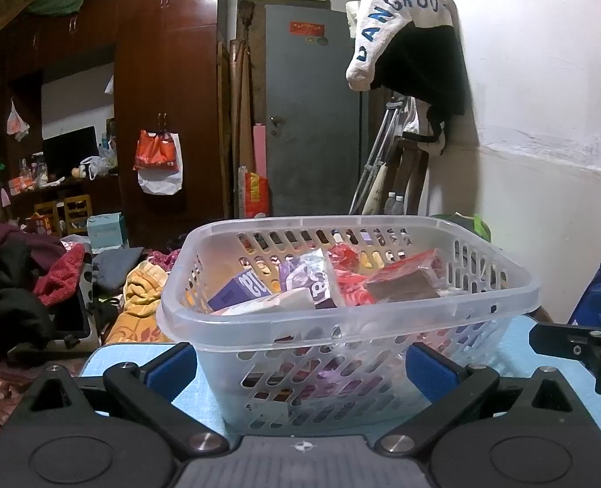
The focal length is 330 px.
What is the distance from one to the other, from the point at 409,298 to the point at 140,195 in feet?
7.618

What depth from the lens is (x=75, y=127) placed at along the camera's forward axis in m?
2.342

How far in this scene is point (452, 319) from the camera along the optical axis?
18.3cm

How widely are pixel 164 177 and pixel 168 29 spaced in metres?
1.105

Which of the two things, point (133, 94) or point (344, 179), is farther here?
point (344, 179)

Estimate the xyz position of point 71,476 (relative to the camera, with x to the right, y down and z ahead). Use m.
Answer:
(-0.047, 0.046, 0.040)

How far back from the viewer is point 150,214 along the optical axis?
2.219m

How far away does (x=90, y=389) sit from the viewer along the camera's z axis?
81 mm

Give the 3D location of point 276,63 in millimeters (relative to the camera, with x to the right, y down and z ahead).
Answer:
(-185, -1411, 2251)

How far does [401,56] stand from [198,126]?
152.7cm

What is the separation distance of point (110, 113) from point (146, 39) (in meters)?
0.876

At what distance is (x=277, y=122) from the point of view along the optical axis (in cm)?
242.6

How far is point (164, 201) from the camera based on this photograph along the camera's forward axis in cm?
220.7

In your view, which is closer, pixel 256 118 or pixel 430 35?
pixel 430 35

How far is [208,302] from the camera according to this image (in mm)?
287

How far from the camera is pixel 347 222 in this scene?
0.352 meters

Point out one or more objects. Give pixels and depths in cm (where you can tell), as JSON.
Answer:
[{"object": "clear plastic basket", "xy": [344, 323]}, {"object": "light blue table mat", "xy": [195, 394], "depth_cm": 26.8}]

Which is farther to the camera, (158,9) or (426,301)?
(158,9)
